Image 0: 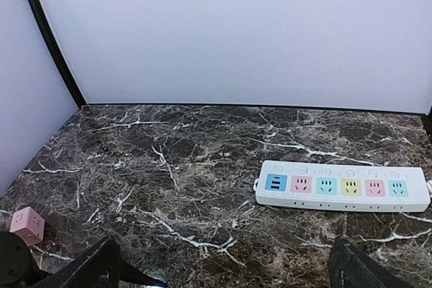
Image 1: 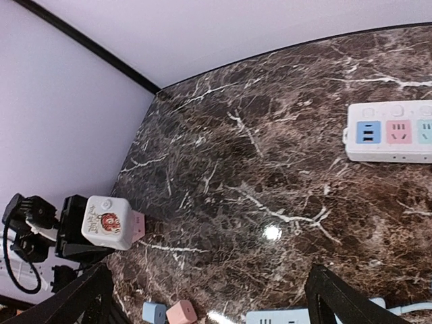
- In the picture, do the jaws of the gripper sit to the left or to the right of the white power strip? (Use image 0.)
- left
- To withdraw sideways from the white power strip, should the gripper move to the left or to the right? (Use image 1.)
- left
